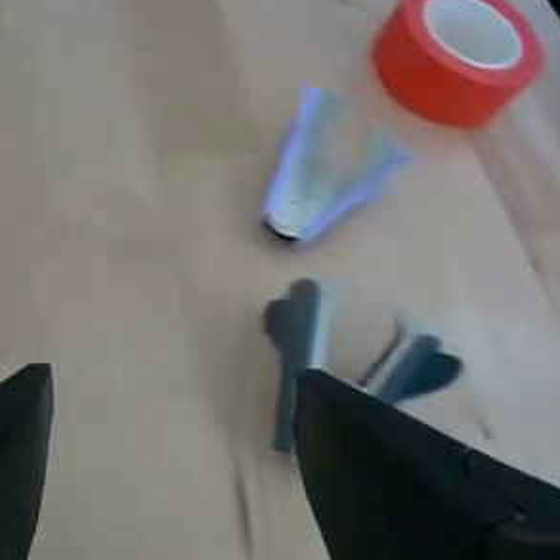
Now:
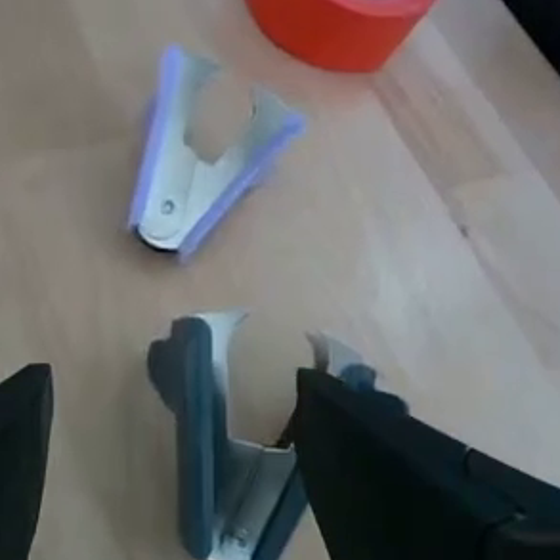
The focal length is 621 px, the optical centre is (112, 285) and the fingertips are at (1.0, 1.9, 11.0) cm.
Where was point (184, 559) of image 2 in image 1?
[276, 456]
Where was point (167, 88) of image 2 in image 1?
[303, 117]
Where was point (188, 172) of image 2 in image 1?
[311, 182]
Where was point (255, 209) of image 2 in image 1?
[364, 218]
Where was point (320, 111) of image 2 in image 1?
[424, 153]
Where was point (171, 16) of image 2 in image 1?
[311, 64]
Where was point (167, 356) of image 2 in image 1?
[280, 314]
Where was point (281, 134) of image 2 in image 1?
[391, 163]
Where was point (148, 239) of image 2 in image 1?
[275, 228]
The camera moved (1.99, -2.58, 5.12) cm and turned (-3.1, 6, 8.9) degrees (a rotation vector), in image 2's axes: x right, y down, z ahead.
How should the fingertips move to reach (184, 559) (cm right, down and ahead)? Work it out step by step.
Match in image 1: (276, 456)
Lens distortion: small
Without the rotation = (276, 456) rotated by (3.1, -6, -8.9) degrees = (228, 396)
Parallax in y = 396 - 559 = -163 px
Pixels from centre = 396 - 285 = 111 px
Depth = (focal length * move down - pixels from centre * move ahead) / parallax = (621 * (-2.58) - 111 * 5.12) / (-163) = (-1602.18 - 568.32) / (-163) = -2170.5 / (-163) = 13.3 cm
Right of the camera = (x - centre x) * depth / focal length = (184 - 112) * 13.3 / 621 = 1.5 cm
Down from the camera = (y - centre y) * depth / focal length = (559 - 285) * 13.3 / 621 = 5.9 cm
From the fingertips = (right, down, depth) - fingertips = (1.5, 5.9, 13.3) - (1.0, 1.9, 11.0) = (0.5, 4.0, 2.3) cm
Between the fingers? no
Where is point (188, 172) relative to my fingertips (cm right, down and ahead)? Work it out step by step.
Match in image 1: (311, 182)
Lens distortion: small
Without the rotation = (311, 182) rotated by (3.1, -6, -8.9) degrees = (223, 126)
Parallax in y = 126 - 172 = -46 px
Pixels from centre = 126 - 285 = -159 px
Depth = (focal length * move down - pixels from centre * move ahead) / parallax = (621 * (-2.58) - (-159) * 5.12) / (-46) = (-1602.18 - (-814.08)) / (-46) = -788.1 / (-46) = 17.1 cm
Right of the camera = (x - centre x) * depth / focal length = (188 - 112) * 17.1 / 621 = 2.1 cm
Down from the camera = (y - centre y) * depth / focal length = (172 - 285) * 17.1 / 621 = -3.1 cm
From the fingertips = (right, down, depth) - fingertips = (2.1, -3.1, 17.1) - (1.0, 1.9, 11.0) = (1.1, -5.0, 6.1) cm
Between the fingers? no
